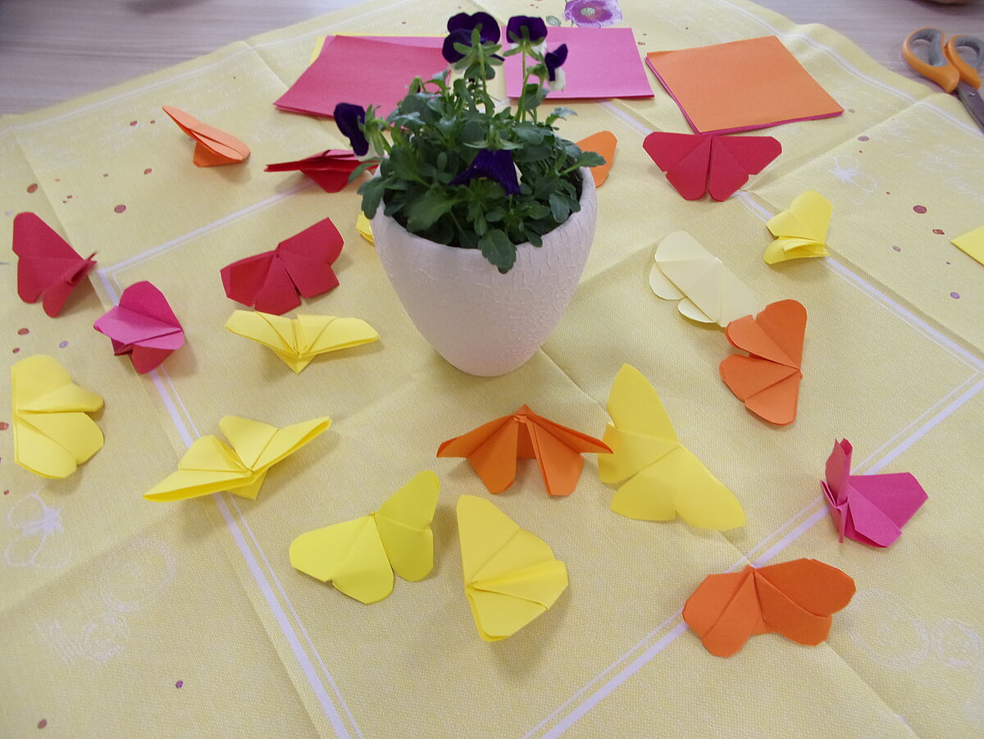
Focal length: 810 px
Q1. Give me the range from the camera to the orange paper square. [centimeters]
A1. Approximately 70.2 centimeters.

